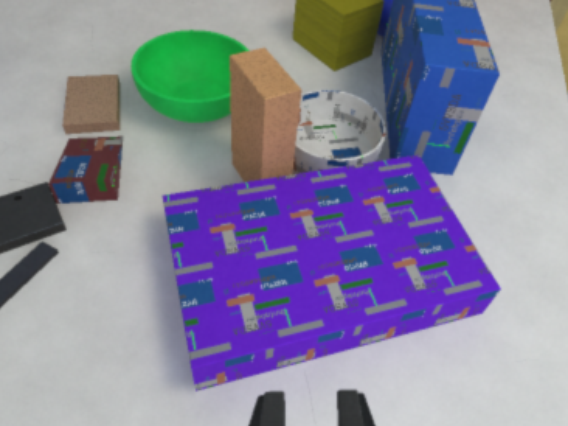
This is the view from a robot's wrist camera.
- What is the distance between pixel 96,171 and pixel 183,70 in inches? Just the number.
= 6.2
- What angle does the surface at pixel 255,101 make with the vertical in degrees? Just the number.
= 1
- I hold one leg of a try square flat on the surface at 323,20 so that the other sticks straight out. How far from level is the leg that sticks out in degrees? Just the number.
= 0
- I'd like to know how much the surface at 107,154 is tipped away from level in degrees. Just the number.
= 18
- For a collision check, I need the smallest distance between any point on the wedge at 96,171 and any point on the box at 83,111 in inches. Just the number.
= 0.2
